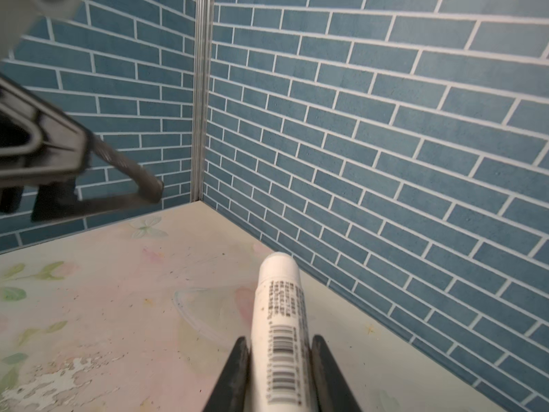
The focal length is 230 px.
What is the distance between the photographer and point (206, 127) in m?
0.795

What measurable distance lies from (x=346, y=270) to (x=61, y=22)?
78.0 centimetres

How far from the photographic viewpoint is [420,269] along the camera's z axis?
0.471m

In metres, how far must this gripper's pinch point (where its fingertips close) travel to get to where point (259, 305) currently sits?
0.017

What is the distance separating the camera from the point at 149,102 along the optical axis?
652mm

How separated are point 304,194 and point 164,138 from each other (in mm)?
462

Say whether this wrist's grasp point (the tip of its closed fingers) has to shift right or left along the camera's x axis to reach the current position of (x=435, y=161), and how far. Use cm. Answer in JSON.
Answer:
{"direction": "right", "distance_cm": 29.2}

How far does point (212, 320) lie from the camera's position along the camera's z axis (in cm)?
44.4

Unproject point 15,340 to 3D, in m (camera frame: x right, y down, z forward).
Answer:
(-0.396, 0.192, 0.351)

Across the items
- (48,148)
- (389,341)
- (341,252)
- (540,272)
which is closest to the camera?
(48,148)

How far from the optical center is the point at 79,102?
539 mm

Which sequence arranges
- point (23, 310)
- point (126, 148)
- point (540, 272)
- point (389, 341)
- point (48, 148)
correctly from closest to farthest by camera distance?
point (48, 148) → point (540, 272) → point (23, 310) → point (389, 341) → point (126, 148)

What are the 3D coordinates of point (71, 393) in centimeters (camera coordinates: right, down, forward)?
(-27.6, 23.9, 30.8)

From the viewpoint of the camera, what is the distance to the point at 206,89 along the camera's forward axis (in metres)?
0.744

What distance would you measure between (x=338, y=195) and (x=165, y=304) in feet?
1.417

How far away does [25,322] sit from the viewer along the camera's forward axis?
0.376m

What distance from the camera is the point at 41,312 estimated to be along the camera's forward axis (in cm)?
39.4

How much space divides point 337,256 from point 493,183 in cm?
32.6

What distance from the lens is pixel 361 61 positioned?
1.527 feet

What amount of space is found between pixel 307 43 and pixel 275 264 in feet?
1.798

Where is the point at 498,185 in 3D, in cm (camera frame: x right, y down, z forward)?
(36.4, -3.1, 37.4)

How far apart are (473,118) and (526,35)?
0.350ft

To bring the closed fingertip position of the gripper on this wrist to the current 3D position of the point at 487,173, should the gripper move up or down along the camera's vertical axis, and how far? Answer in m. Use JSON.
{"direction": "up", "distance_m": 0.105}

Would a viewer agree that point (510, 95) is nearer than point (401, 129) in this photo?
Yes

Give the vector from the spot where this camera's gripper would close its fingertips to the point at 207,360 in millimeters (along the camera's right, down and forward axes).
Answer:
(-112, 188, 288)

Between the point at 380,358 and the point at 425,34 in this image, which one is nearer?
the point at 425,34
